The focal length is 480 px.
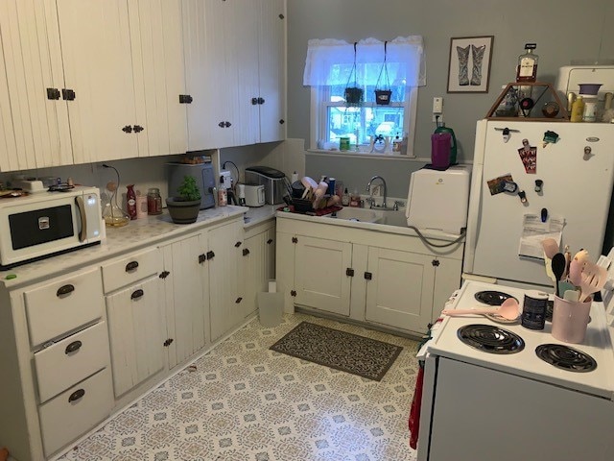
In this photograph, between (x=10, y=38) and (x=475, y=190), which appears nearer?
(x=10, y=38)

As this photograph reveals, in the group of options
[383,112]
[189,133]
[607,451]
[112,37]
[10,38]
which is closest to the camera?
[607,451]

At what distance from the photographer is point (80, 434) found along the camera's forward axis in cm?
246

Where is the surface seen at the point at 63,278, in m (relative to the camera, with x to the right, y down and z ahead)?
(-1.14, 0.22, 2.26)

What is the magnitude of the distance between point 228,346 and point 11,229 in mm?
1699

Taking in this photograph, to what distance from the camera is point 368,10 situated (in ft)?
12.3

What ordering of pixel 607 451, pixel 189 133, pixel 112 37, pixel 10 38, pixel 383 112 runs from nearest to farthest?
pixel 607 451
pixel 10 38
pixel 112 37
pixel 189 133
pixel 383 112

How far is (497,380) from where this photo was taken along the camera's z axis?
60.0 inches

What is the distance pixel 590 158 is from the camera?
259cm

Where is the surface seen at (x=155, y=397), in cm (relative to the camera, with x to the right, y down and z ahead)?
(-89, 98, 284)

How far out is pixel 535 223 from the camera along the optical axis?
2.78 metres

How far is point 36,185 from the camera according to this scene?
234cm

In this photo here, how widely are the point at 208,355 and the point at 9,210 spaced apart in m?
1.63

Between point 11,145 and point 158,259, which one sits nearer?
point 11,145

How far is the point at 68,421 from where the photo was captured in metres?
2.38

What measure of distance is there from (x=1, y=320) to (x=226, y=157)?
230 cm

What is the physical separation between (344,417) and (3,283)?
72.0 inches

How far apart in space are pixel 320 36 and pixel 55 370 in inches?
123

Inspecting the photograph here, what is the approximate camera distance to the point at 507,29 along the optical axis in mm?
3311

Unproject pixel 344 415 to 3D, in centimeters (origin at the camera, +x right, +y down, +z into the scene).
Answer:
(21, 104, 270)

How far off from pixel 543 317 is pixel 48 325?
210 centimetres

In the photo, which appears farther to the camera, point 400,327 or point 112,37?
point 400,327

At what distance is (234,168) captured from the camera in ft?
13.6
